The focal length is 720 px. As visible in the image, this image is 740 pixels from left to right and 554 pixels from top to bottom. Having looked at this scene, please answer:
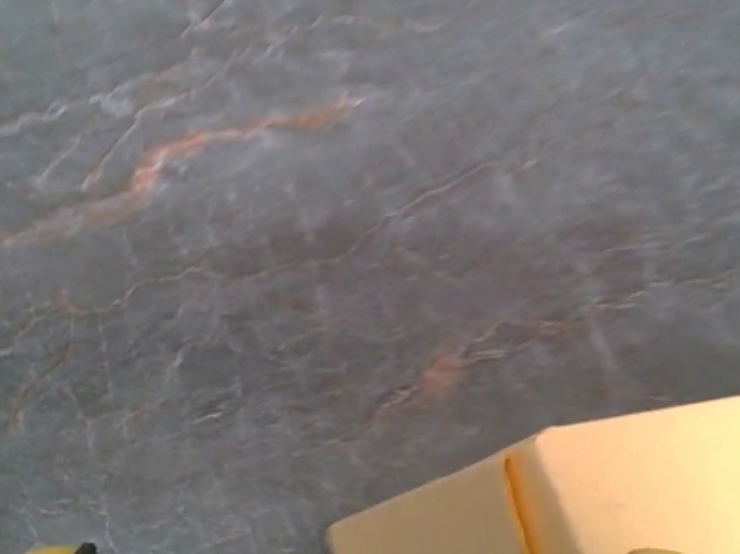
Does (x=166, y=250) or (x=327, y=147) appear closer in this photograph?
(x=166, y=250)

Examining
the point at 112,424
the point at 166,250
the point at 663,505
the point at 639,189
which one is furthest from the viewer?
the point at 639,189

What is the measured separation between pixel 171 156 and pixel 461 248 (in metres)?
0.102

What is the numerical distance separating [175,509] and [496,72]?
0.202 meters

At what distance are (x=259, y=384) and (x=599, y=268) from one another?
131mm

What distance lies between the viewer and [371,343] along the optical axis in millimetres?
228

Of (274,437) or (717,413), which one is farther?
(274,437)

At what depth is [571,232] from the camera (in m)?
0.268

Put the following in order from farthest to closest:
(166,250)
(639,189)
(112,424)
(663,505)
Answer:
1. (639,189)
2. (166,250)
3. (112,424)
4. (663,505)

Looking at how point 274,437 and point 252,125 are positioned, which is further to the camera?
point 252,125

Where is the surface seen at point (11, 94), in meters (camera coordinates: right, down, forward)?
(-0.115, -0.058, 0.230)

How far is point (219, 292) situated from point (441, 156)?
0.098 m

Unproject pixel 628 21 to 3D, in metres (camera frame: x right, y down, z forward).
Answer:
(0.113, -0.112, 0.324)

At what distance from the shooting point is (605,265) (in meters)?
0.266

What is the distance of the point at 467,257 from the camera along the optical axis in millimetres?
251

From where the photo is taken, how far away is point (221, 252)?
22.7 centimetres

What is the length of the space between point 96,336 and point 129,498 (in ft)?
0.156

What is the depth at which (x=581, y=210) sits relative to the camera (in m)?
0.273

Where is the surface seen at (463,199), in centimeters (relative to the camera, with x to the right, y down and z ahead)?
(3.3, -2.8, 26.1)

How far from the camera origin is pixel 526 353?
24.2 cm

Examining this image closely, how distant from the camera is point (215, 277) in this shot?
0.731ft

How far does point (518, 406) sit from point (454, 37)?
150 mm

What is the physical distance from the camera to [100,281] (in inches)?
8.36
